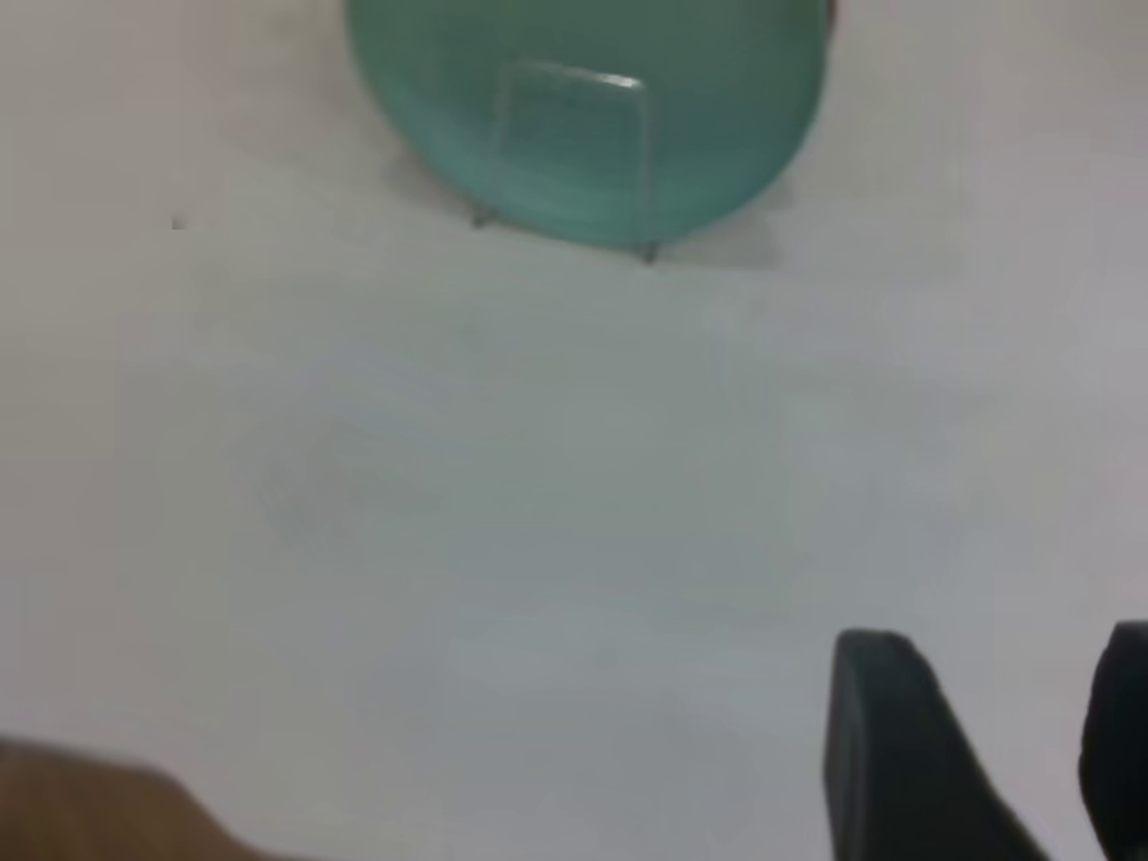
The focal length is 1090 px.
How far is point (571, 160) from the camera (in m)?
0.525
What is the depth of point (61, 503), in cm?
45.4
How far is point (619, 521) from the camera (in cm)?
46.2
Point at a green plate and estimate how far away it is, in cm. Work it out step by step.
Location: (643, 153)
Endpoints: (395, 122), (809, 122)
Apparent size = 809 − 395 = 414 px
Actual size ≈ 19.1 cm
Distance from the camera = focal length × actual size / apparent size = 1090 × 19.1 / 414 = 50.3 cm
